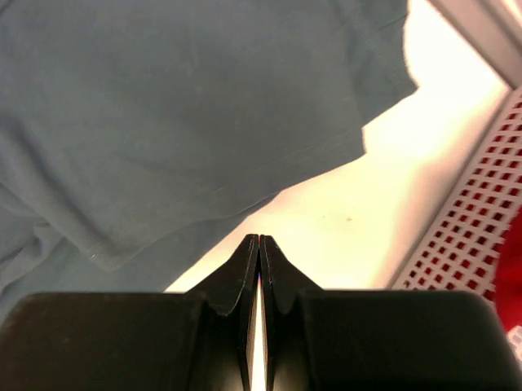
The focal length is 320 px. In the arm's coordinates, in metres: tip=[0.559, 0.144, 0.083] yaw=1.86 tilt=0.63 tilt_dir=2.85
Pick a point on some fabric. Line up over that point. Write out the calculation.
Fabric: at (157, 117)
Where the gripper would land: (217, 189)
Gap right in the image ≈ -0.034 m
Gap up in the image ≈ 0.050 m
Image right, in the arm's axes = (cos(yaw), sin(yaw)) = (cos(1.86), sin(1.86)) = (-0.285, 0.958)
Image up, in the arm's axes = (-sin(yaw), cos(yaw)) = (-0.958, -0.285)
Move = gap right · image right + gap up · image up = -0.034 · (-0.285, 0.958) + 0.050 · (-0.958, -0.285) = (-0.038, -0.047) m
Goal = tip + move = (0.559, 0.144) + (-0.038, -0.047) = (0.521, 0.097) m
Length of the move = √((-0.038)² + (-0.047)²) = 0.060 m
Lined up to begin with (within 0.02 m)? 0.060 ≥ 0.02, so no
